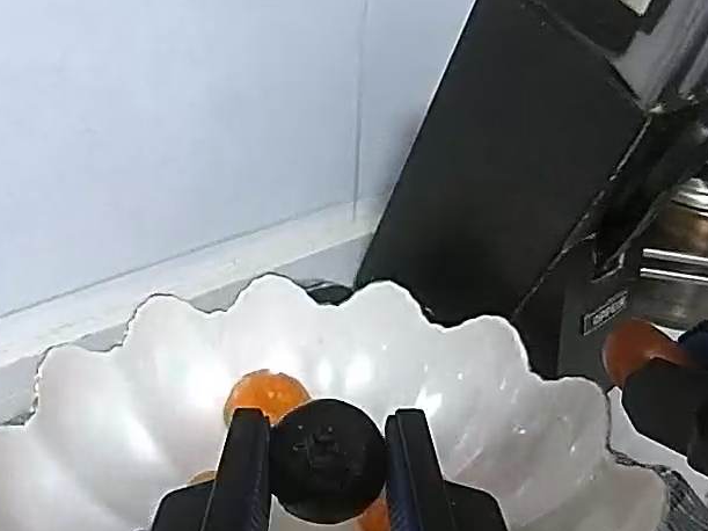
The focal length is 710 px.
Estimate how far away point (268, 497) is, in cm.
10.6
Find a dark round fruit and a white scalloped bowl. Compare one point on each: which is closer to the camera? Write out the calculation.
Dark round fruit: at (330, 460), depth ≈ 11.4 cm
White scalloped bowl: at (104, 423), depth ≈ 32.3 cm
Compare the depths: 11.4 < 32.3
Closer to the camera: dark round fruit
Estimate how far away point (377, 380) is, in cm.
36.8
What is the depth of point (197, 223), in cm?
41.3
